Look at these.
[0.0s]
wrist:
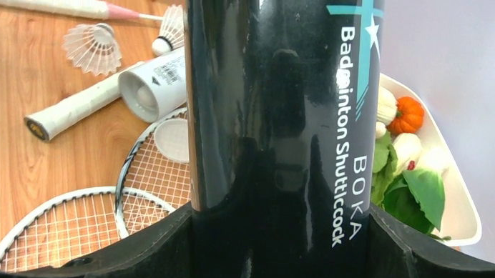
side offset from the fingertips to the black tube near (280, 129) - right: 6 millimetres
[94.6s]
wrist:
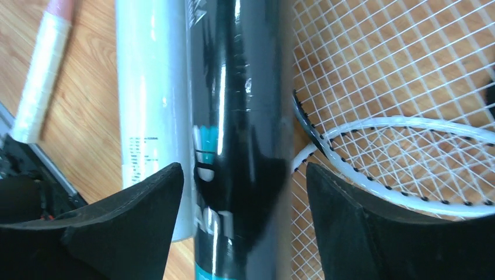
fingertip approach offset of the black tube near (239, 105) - 12 millimetres
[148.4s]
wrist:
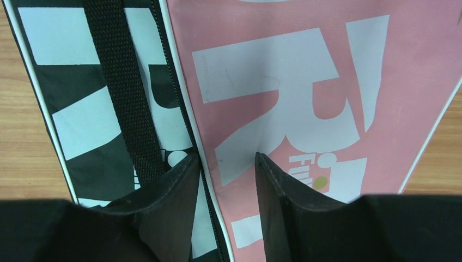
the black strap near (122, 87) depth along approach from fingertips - 17 millimetres
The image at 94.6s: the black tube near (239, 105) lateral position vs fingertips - right: 3 millimetres
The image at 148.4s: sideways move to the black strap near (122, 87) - left: 52 millimetres
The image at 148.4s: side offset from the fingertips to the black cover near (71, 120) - left: 87 millimetres
